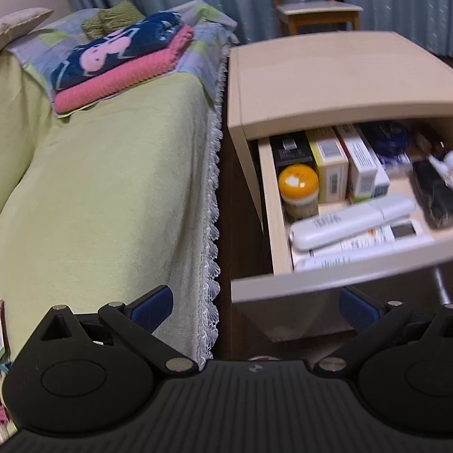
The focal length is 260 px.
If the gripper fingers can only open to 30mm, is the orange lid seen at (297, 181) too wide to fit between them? Yes
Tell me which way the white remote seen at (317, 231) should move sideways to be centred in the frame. Left
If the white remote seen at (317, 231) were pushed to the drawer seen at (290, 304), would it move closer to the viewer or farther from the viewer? Closer
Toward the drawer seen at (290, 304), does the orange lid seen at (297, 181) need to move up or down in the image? Down
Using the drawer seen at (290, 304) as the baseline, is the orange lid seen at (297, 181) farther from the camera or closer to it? Farther
